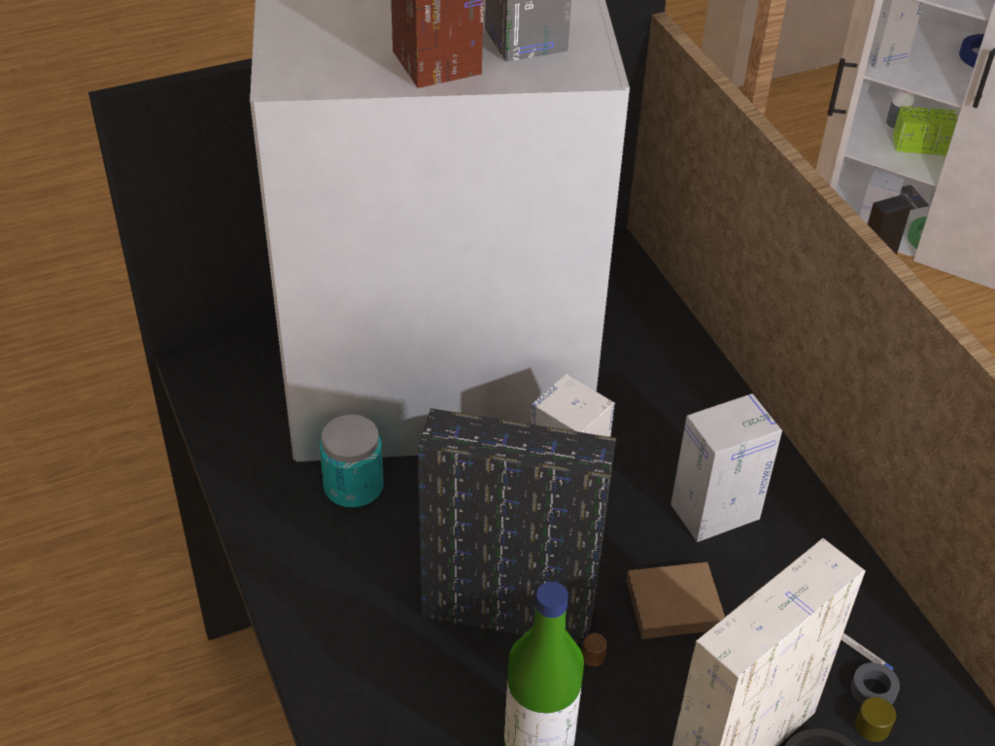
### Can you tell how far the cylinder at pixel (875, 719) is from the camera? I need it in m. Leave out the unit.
1.55

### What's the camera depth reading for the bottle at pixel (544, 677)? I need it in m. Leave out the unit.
1.38

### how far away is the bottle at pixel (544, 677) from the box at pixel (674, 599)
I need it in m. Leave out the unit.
0.34

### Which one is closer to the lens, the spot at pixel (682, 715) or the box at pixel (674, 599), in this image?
spot at pixel (682, 715)

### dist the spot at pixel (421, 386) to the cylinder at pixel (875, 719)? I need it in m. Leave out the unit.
0.66

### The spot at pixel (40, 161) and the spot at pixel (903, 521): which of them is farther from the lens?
spot at pixel (40, 161)

